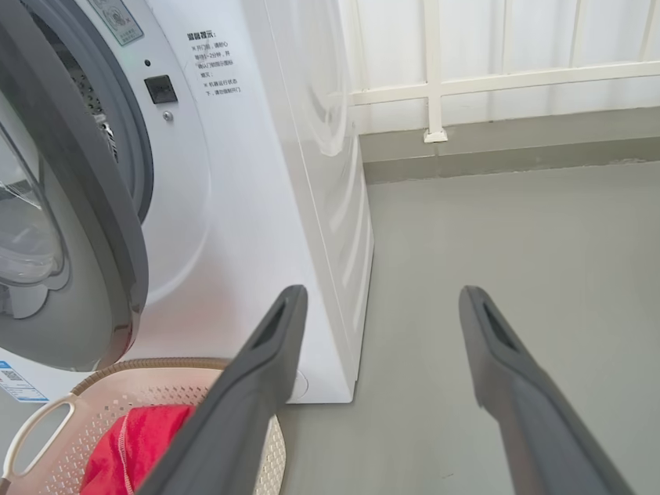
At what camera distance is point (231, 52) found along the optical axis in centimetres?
30.3

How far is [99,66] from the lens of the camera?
34.3cm

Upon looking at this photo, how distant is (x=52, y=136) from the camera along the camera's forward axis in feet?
0.778

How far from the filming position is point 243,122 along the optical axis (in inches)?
13.20

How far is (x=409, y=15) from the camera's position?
103.2 centimetres

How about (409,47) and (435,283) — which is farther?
(409,47)

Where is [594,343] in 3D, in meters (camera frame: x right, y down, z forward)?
(0.413, 0.152, 0.563)

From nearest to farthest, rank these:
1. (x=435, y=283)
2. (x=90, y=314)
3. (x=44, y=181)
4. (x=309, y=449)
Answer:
(x=44, y=181) < (x=90, y=314) < (x=309, y=449) < (x=435, y=283)

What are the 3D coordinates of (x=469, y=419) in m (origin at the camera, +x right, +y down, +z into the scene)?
(0.191, 0.236, 0.516)

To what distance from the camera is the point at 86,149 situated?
9.87 inches

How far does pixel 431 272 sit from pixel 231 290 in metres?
0.465

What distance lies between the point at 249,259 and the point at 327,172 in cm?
15.7

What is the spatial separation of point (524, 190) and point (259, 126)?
33.78 inches

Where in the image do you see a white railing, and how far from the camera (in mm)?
[574,70], 991 mm

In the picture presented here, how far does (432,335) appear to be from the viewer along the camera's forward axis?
651mm

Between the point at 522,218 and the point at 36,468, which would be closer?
the point at 36,468

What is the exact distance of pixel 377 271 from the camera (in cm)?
82.8

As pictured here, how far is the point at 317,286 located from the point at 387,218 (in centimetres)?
60.2
